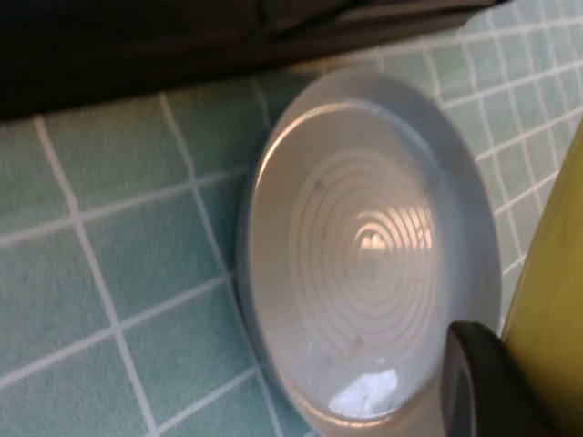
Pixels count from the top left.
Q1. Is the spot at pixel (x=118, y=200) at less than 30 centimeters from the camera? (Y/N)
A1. Y

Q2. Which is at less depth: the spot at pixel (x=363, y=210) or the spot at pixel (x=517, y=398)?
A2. The spot at pixel (x=517, y=398)

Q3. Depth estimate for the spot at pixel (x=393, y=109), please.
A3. ~30.1 centimeters

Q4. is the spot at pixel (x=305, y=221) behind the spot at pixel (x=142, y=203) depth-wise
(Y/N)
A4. Y

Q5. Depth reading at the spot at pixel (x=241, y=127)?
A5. ~24.8 centimeters

